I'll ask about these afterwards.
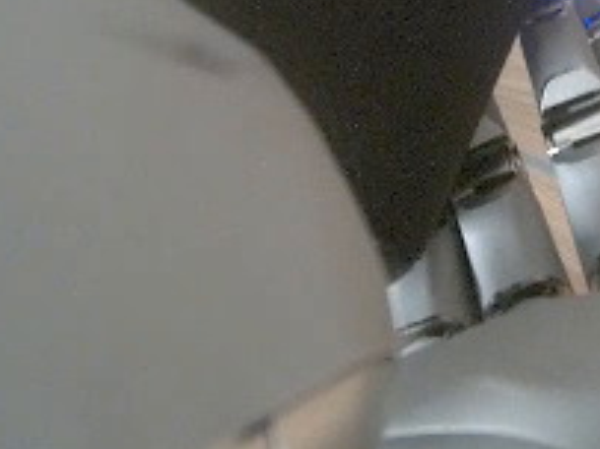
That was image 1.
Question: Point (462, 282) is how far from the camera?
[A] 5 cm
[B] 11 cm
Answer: [B] 11 cm

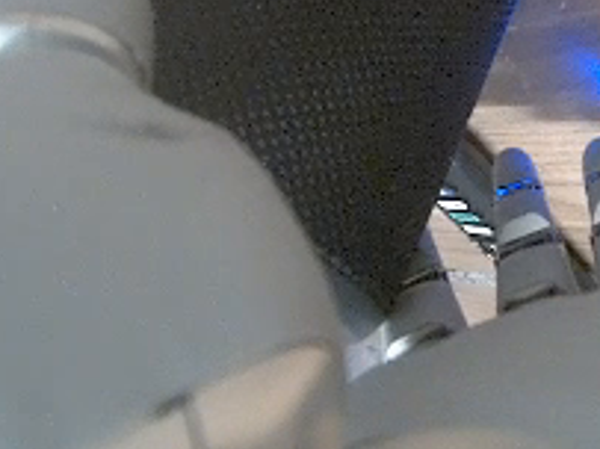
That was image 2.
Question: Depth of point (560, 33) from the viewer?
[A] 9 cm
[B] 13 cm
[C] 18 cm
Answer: [C] 18 cm

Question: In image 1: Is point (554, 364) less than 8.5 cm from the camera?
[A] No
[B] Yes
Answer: [B] Yes

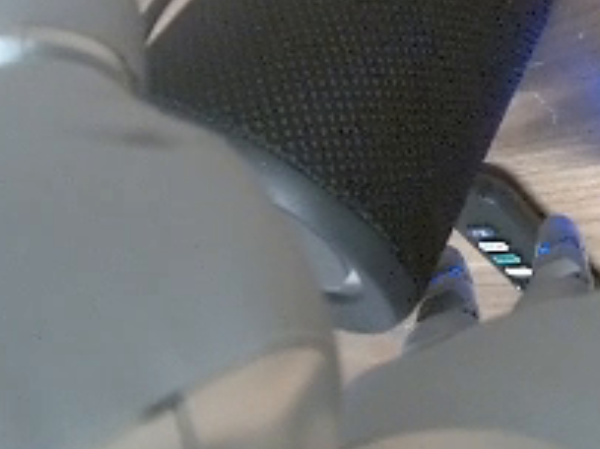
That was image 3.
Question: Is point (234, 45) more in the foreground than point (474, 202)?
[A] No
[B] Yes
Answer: [B] Yes

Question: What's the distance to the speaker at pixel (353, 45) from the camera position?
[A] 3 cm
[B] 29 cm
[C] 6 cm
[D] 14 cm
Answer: [D] 14 cm

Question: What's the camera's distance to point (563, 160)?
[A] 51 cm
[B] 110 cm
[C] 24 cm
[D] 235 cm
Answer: [C] 24 cm

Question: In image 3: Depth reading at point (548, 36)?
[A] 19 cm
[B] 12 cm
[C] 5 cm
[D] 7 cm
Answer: [A] 19 cm

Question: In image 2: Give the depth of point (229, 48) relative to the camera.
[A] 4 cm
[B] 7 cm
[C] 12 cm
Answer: [C] 12 cm

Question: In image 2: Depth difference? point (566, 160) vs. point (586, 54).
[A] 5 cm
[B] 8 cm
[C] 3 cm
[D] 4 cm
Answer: [A] 5 cm

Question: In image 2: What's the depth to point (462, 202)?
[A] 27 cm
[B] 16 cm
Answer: [A] 27 cm

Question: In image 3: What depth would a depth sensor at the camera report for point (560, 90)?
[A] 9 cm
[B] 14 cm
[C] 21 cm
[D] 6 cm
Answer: [C] 21 cm

